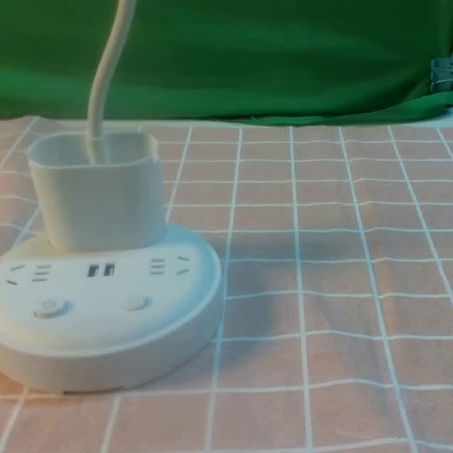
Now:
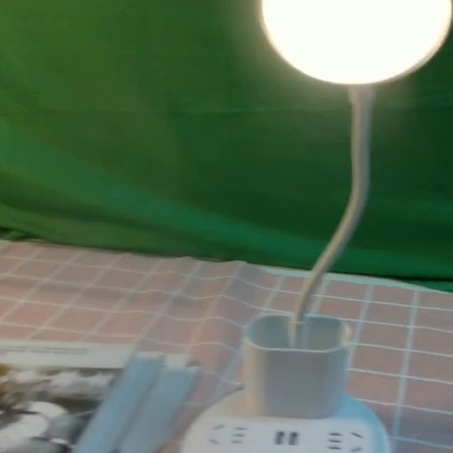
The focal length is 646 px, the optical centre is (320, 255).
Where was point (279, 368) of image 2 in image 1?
[78, 189]
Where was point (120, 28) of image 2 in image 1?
out of view
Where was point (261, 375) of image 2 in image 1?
[58, 201]
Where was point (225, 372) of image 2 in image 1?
[26, 223]
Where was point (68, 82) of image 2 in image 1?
out of view
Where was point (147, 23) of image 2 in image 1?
out of view
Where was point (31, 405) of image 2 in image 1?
out of view
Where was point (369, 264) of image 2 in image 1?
[186, 105]
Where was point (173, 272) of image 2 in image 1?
out of view
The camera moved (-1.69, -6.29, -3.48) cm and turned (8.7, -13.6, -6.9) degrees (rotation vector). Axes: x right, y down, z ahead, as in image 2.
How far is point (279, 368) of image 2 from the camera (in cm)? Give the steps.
Same point in image 1: (78, 189)
Lens distortion: small
Corrected for the turn = (78, 189) rotated by (-8.7, 13.6, 6.9) degrees = (245, 271)
Parallax in y = 271 - 368 = -97 px
Pixels from centre = 271 - 255 = 16 px
Depth = (focal length · move down - pixels from centre · move ahead) / parallax = (646 · (-6.29) - 16 · (-3.48)) / (-97) = (-4063.34 - (-55.68)) / (-97) = -4007.66 / (-97) = 41.3 cm
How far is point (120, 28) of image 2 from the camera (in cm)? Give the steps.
Same point in image 1: out of view, so can't triangulate
Depth by eye ≈ 64.9 cm
